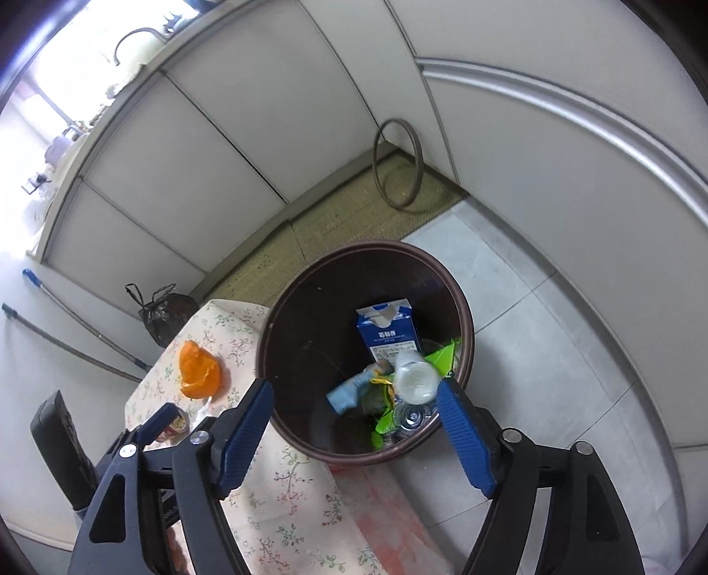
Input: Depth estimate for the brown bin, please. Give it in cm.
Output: 40.8
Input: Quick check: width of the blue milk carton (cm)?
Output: 8.8
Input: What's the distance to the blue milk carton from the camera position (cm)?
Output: 44.0
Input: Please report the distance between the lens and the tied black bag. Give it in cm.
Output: 76.5
